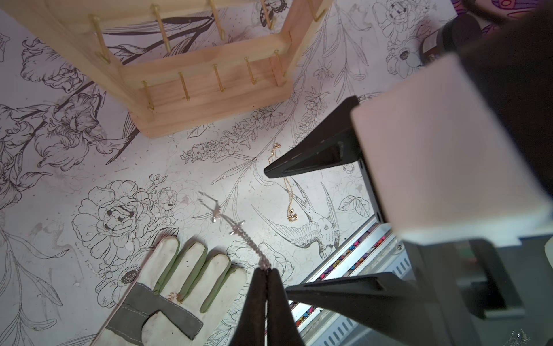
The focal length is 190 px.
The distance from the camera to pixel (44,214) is 26.6 centimetres.
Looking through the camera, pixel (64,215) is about 27.1 centimetres away.
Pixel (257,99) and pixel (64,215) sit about 31.8 centimetres from each other.
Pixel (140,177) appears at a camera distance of 29.1 centimetres.
